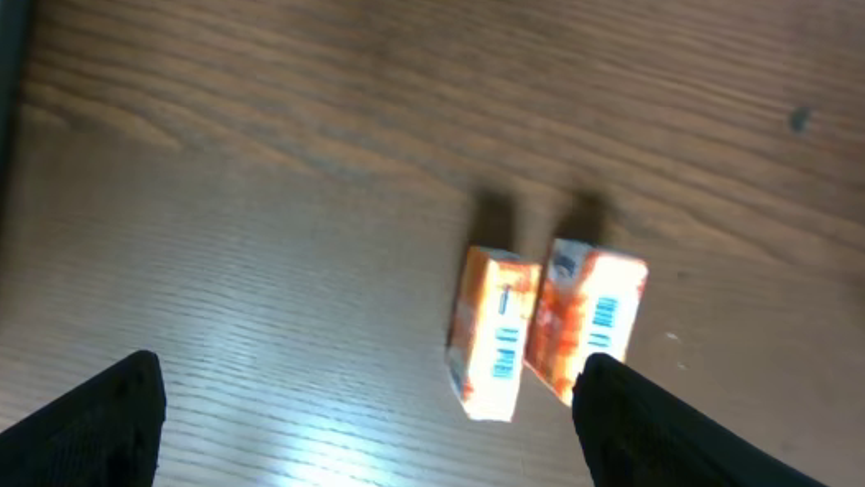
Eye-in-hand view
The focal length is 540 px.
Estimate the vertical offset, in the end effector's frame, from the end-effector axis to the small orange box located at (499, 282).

7.1 cm down

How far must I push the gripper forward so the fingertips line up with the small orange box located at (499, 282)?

13.0 cm

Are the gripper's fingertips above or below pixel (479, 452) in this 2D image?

above

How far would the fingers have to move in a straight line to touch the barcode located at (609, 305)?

19.0 cm

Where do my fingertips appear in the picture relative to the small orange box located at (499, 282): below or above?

below

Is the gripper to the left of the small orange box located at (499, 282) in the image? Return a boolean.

true

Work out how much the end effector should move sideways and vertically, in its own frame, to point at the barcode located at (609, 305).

11.3 cm right, 8.3 cm down

